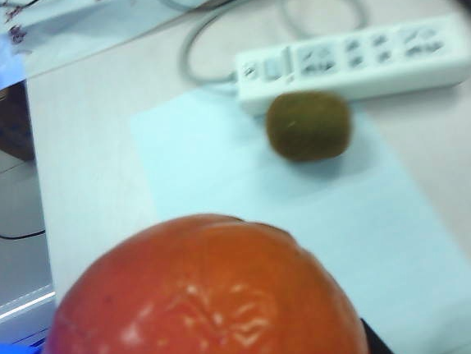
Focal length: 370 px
Prompt: right or left: where does the white power strip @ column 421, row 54 have to go to get to the kiwi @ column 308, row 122?
Response: Left.

Prompt: I need to know whether the kiwi is too wide for fingers that open to 3 centimeters. Is it? Answer yes or no.
Response: Yes.

Prompt: In the image, is the kiwi up or down from the white power strip?
Response: Down.

